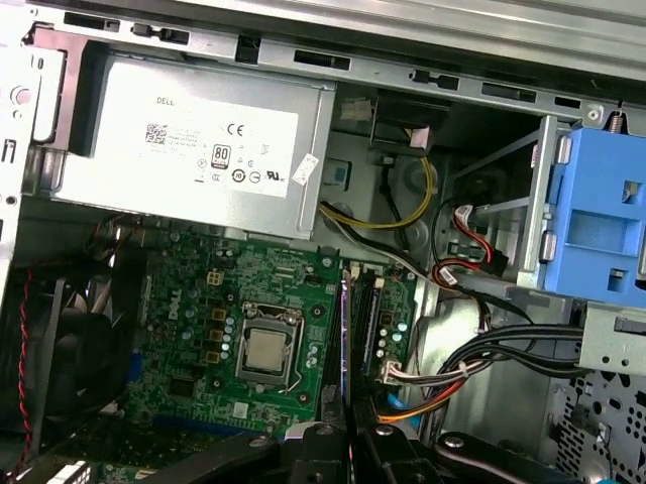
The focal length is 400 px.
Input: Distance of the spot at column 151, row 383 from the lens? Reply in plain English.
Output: The spot at column 151, row 383 has a depth from the camera of 34.1 centimetres.
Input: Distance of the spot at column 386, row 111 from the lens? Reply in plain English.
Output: The spot at column 386, row 111 has a depth from the camera of 20.2 centimetres.
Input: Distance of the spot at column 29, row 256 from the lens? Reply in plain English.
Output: The spot at column 29, row 256 has a depth from the camera of 20.4 centimetres.
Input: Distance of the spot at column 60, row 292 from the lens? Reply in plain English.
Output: The spot at column 60, row 292 has a depth from the camera of 19.8 centimetres.
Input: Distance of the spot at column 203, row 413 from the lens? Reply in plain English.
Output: The spot at column 203, row 413 has a depth from the camera of 34.1 centimetres.
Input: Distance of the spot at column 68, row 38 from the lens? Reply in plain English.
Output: The spot at column 68, row 38 has a depth from the camera of 18.9 centimetres.
